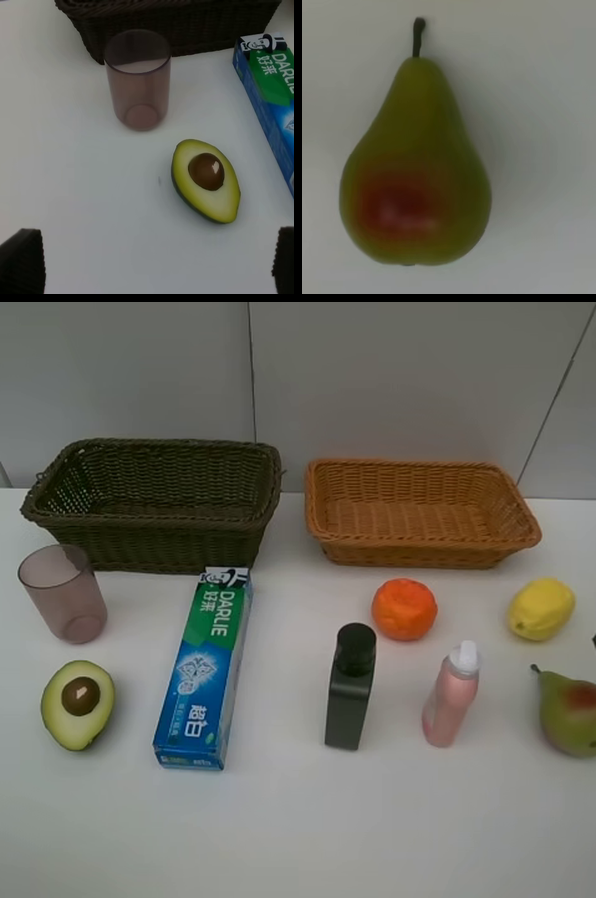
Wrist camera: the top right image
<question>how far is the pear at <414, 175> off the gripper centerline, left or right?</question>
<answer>Left by 0.7 cm.</answer>
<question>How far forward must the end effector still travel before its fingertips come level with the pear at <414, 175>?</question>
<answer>8.3 cm.</answer>
